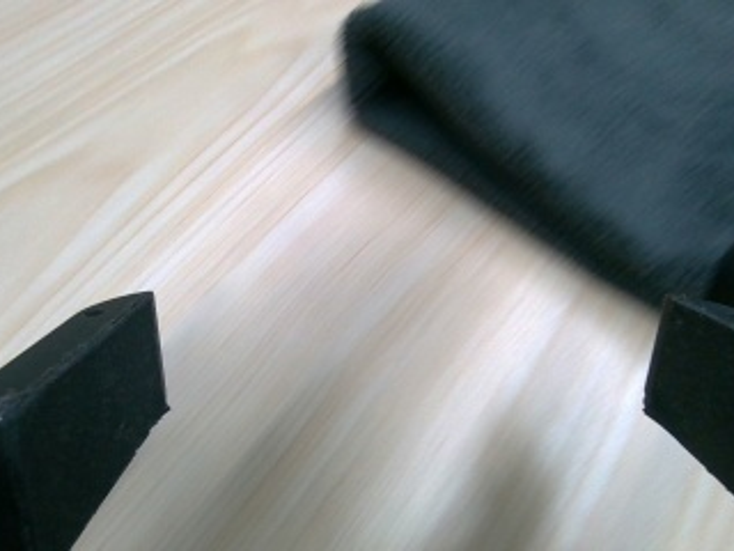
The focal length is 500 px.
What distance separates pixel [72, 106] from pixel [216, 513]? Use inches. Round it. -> ~6 inches
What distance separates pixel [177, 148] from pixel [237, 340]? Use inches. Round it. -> ~3 inches
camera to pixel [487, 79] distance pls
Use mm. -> The depth is 155 millimeters.
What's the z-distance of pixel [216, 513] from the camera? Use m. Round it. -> That's 0.11 meters.
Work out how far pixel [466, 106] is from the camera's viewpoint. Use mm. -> 152 millimeters.
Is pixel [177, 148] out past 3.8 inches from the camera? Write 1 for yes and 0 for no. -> 1
